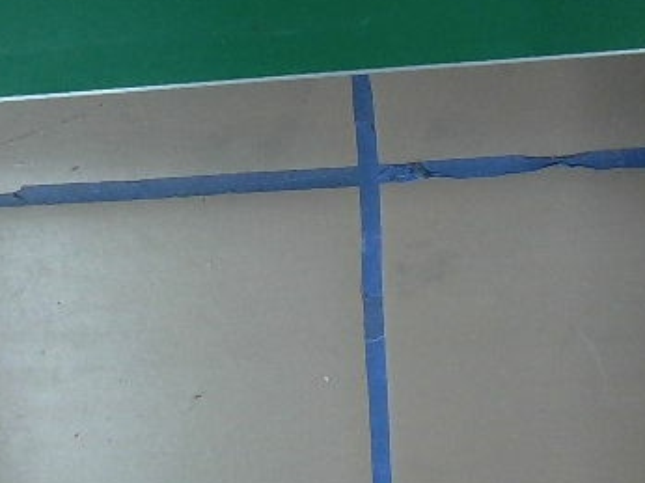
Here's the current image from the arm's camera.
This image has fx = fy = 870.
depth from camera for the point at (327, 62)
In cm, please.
35.3 centimetres
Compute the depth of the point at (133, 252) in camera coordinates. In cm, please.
43.8 centimetres
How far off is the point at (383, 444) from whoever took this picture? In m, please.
0.454 metres
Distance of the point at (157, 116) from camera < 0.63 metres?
Yes
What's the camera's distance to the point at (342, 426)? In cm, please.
45.3 centimetres
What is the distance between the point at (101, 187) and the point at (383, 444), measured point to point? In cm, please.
19.7 centimetres
